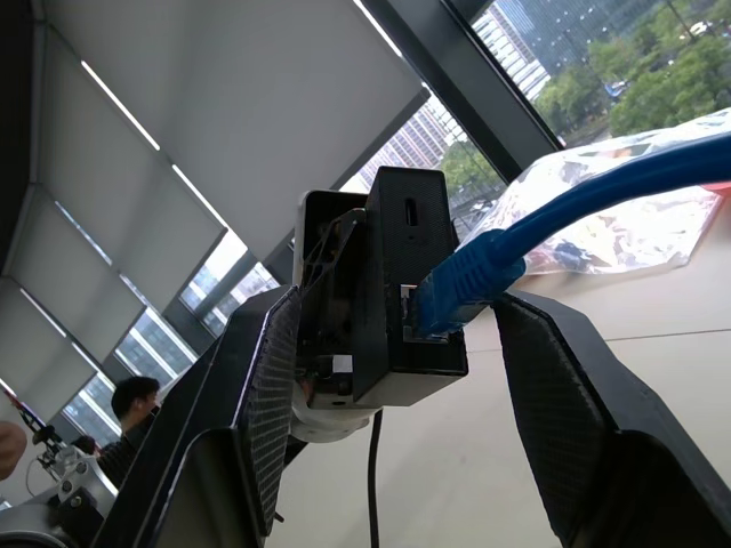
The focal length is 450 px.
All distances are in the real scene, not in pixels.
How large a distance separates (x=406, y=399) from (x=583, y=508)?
0.192 feet

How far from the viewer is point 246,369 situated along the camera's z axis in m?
0.07

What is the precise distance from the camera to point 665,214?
0.44m

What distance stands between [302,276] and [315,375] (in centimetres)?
4.5

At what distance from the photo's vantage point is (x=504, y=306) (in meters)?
0.09

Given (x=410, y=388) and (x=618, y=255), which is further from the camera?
(x=618, y=255)

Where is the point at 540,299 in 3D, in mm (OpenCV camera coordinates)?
(34, 5, 85)

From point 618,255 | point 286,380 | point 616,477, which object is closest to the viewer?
point 616,477

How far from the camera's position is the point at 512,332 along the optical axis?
89 millimetres

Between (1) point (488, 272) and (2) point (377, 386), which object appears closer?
(1) point (488, 272)

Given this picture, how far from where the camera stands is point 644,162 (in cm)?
6.2

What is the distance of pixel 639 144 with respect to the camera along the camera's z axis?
489mm

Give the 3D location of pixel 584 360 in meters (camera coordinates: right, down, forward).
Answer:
(0.034, 0.013, 0.067)

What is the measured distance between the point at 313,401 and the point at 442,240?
96 mm

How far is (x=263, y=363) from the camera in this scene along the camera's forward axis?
0.07 m

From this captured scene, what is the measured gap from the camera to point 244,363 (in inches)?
2.63

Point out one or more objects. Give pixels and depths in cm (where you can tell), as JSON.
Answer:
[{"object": "blue Ethernet cable", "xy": [456, 285]}, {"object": "small black box", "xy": [396, 284], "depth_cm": 10.7}]

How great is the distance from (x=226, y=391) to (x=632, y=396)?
0.06 meters
